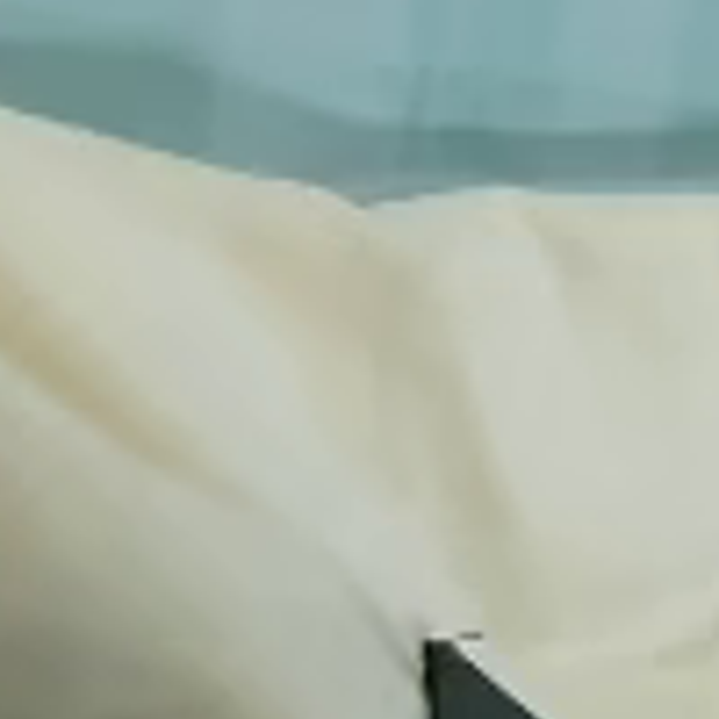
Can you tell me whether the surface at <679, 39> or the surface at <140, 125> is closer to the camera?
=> the surface at <140, 125>
